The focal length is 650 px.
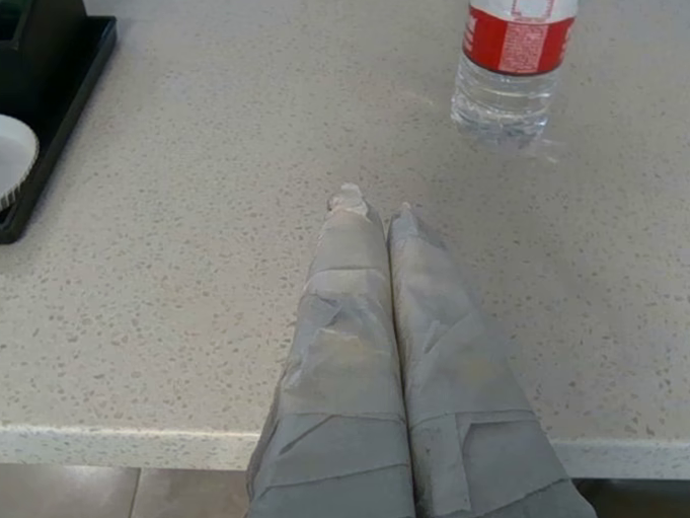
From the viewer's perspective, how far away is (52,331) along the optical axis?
0.319 meters

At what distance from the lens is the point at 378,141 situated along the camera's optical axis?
1.413 ft

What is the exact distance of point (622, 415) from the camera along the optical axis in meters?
0.310

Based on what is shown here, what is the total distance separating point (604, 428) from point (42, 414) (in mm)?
259

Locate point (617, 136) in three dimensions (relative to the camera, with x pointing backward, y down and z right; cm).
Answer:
(-44.3, -7.9, 17.6)

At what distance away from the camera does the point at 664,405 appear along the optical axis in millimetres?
314

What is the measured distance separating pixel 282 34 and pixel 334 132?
12.7cm

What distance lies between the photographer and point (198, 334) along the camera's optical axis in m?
0.322

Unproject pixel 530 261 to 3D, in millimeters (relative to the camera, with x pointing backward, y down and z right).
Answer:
(-366, 2, 98)

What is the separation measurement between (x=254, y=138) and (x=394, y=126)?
93mm

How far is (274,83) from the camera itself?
468 mm

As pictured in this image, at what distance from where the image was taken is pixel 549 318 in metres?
0.342

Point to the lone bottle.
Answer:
(516, 40)

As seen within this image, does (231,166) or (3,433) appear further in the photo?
(231,166)

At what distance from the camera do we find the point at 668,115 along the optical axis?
46.1cm

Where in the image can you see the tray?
(63, 101)

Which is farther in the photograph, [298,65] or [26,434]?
[298,65]

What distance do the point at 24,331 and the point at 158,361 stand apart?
2.79 inches
